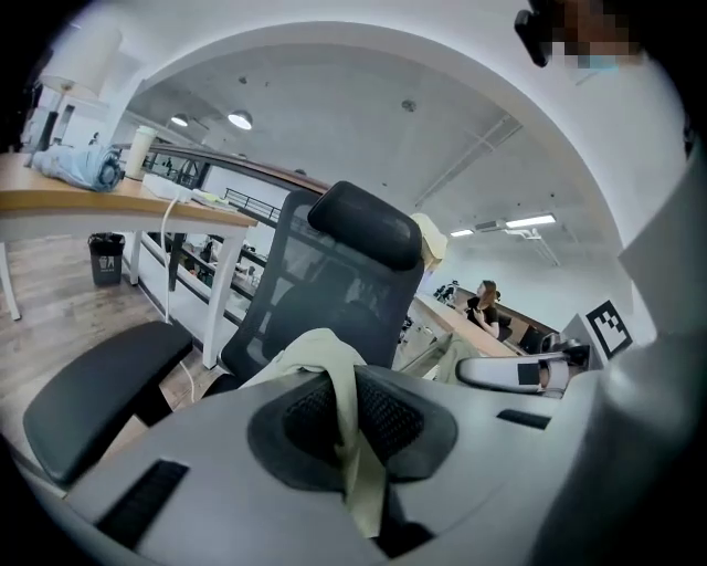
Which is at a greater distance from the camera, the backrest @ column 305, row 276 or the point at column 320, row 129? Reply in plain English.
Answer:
Of the pair the backrest @ column 305, row 276 and the point at column 320, row 129, the one farther out is the point at column 320, row 129.
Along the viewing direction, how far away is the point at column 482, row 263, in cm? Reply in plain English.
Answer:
The point at column 482, row 263 appears at a camera distance of 487.6 cm.
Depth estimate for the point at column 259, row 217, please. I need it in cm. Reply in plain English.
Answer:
The point at column 259, row 217 sits 66.1 cm from the camera.
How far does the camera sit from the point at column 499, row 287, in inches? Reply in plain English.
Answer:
The camera sees the point at column 499, row 287 at a depth of 151.4 in.
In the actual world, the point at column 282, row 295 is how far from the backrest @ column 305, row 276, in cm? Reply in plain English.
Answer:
Straight-line distance, the point at column 282, row 295 to the backrest @ column 305, row 276: 7.8 cm.
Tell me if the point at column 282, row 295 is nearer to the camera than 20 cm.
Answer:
no
